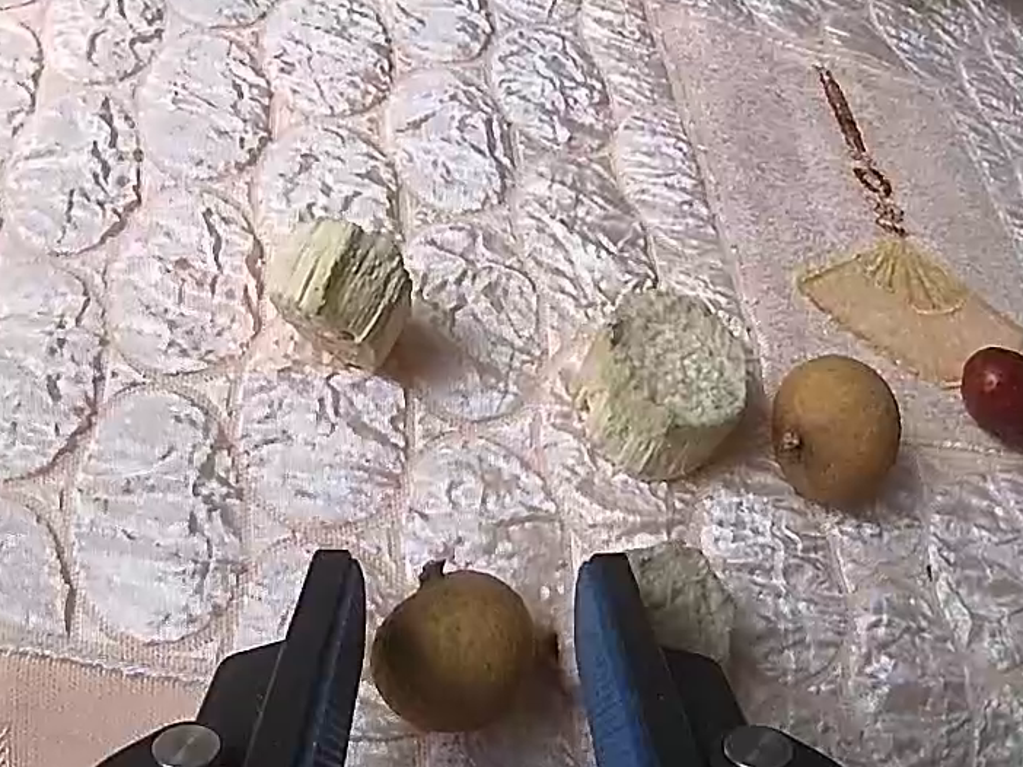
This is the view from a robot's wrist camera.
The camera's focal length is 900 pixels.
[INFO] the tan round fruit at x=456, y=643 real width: 2.2 centimetres
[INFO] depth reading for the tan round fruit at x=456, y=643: 12.3 centimetres
